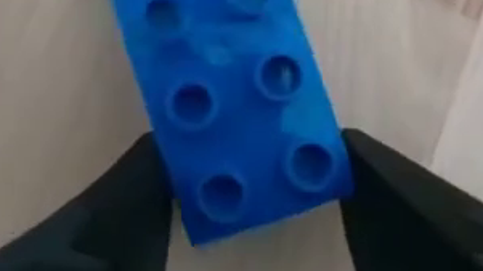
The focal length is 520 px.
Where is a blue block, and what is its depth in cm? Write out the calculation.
Position in the image: (246, 127)
Endpoints: (138, 82), (301, 28)
Size in pixels = sqrt((301 - 138)**2 + (82 - 28)**2) = 172 px
Actual size ~ 3.0 cm
Distance from the camera = focal length * actual size / size in pixels = 520 * 3.0 / 172 = 9.1 cm
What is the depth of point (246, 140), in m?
0.09
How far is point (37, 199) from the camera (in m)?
0.10
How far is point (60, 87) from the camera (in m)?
0.11
